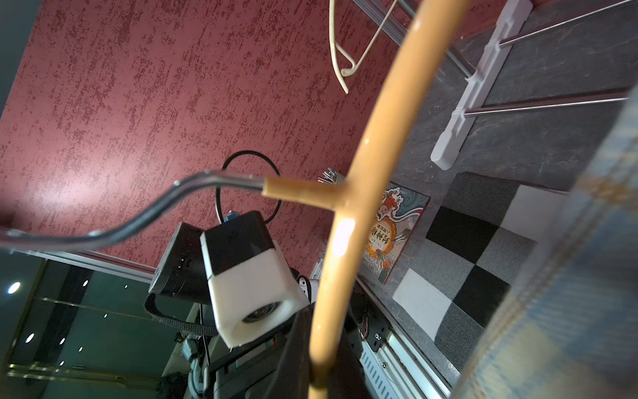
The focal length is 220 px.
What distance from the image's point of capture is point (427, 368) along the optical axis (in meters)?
0.406

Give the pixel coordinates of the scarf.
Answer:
[569, 293]

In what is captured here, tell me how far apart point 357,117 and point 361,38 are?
0.235m

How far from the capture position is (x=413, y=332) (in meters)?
0.454

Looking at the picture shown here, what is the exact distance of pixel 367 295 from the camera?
23.33 inches

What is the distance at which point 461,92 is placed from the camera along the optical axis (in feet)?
1.906

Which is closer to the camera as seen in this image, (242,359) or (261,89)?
(242,359)

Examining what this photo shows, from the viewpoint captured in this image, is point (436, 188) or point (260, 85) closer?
point (436, 188)

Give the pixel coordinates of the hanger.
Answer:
(372, 149)

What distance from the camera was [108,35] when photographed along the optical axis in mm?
554

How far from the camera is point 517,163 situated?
405mm

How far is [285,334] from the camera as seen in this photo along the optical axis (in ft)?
0.491

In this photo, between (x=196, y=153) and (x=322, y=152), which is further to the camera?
(x=322, y=152)

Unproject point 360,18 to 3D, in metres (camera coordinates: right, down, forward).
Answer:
(0.150, -0.537, 0.729)

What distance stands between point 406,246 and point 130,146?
2.555ft

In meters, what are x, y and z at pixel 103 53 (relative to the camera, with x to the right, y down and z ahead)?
(-0.530, -0.332, 0.558)

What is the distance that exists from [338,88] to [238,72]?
32.0 centimetres

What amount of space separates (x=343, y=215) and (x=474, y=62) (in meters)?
0.739

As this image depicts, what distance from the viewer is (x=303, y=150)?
2.522ft
